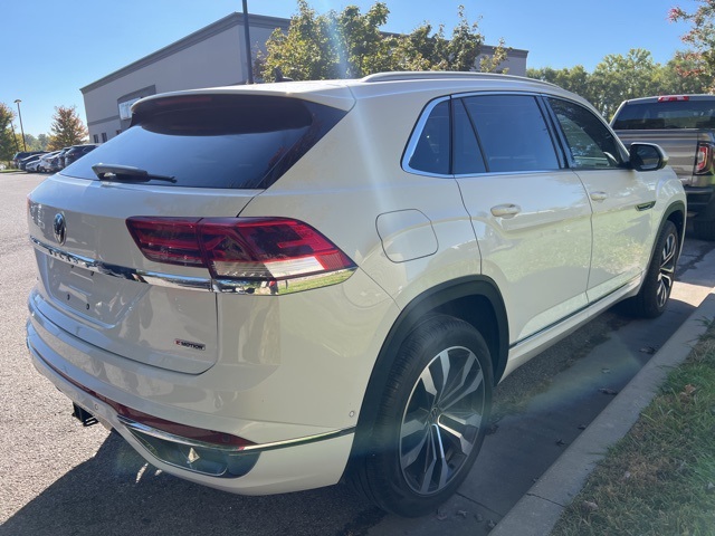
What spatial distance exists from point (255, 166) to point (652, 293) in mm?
3930

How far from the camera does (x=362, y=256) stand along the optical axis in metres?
1.95

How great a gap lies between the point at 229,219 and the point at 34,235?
4.51 ft

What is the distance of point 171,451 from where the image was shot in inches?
79.5

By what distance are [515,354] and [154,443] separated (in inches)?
70.2

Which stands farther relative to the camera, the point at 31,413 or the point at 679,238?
the point at 679,238

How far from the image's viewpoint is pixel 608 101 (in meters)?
59.7

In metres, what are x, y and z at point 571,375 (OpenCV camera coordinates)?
(1.49, 0.75, 3.99)

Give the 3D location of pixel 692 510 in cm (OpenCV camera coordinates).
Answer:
(133, 97, 228)

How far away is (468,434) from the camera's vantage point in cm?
270

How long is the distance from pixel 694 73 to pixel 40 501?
2025 centimetres

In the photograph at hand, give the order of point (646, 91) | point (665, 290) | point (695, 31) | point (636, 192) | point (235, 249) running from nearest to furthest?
point (235, 249) → point (636, 192) → point (665, 290) → point (695, 31) → point (646, 91)

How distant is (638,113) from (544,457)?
7.65m

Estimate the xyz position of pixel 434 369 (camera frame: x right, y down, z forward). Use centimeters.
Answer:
(32, 42, 236)

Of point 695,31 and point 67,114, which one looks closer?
point 695,31

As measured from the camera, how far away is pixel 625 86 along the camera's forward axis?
193 feet

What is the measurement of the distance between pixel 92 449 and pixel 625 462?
8.87ft

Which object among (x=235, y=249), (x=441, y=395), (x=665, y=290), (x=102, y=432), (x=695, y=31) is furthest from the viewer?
(x=695, y=31)

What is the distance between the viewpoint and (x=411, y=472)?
243cm

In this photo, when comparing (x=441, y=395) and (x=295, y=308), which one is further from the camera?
(x=441, y=395)

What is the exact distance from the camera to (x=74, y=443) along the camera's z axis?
10.3ft

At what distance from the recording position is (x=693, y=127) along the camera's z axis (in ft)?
28.3

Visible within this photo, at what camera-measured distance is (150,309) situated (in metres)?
1.96
